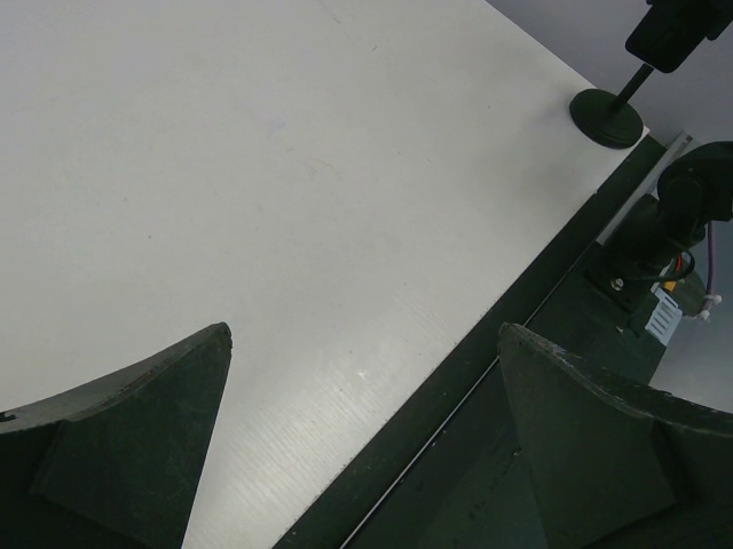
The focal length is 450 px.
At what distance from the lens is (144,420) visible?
9.3 centimetres

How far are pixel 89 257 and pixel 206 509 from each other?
0.223m

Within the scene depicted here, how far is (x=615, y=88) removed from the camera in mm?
737

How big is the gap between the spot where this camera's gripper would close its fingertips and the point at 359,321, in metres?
0.258

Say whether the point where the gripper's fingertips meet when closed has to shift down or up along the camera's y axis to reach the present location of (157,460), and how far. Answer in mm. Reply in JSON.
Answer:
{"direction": "down", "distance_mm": 22}

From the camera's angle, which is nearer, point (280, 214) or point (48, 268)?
point (48, 268)

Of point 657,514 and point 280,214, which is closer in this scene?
point 657,514

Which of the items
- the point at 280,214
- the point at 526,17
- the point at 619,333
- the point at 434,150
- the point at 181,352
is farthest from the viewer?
the point at 526,17

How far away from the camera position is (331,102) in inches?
20.96

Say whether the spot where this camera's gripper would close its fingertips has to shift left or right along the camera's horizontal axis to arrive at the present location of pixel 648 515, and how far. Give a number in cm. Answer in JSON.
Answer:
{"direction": "right", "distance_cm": 4.6}

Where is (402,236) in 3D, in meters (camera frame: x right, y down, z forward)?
(0.034, -0.047, 0.466)

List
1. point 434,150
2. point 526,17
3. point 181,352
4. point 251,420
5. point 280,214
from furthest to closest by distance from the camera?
point 526,17, point 434,150, point 280,214, point 251,420, point 181,352

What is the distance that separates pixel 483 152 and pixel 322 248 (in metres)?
0.263

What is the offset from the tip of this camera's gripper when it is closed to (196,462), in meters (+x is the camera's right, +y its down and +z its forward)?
(-0.045, 0.032, -0.029)

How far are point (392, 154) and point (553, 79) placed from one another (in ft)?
1.146

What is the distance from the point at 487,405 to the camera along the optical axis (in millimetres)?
398

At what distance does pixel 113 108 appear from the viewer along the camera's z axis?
446 mm

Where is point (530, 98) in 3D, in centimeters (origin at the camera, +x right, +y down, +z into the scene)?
(23.3, -26.4, 64.4)

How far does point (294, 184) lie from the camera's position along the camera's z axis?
18.12 inches

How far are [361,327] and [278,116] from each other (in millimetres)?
262

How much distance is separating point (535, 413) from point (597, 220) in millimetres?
519

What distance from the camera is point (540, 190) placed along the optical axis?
0.556 m

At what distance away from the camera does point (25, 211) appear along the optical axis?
37.3 cm

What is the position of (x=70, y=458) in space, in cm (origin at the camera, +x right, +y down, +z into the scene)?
(-4.7, 2.8, 7.0)

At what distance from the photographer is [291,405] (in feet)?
1.172

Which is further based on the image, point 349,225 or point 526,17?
point 526,17

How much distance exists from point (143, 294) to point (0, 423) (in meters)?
0.321
